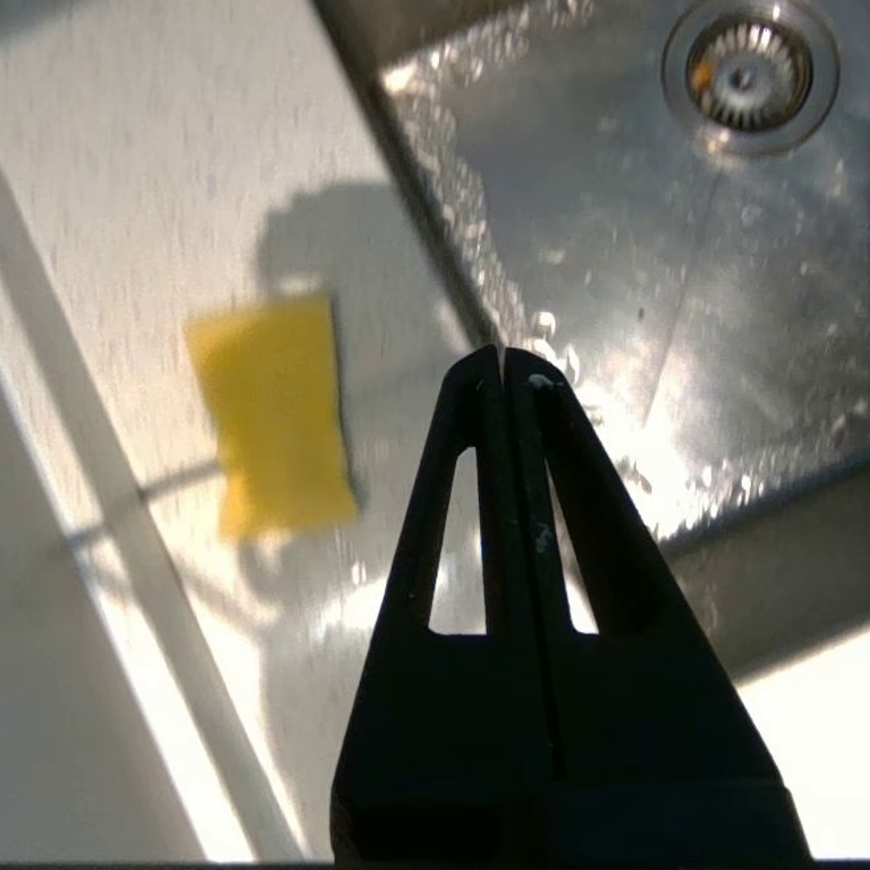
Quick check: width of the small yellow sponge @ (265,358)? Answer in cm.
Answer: 5.2cm
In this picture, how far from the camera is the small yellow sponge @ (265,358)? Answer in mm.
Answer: 356mm
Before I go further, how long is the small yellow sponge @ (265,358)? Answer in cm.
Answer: 9.4cm
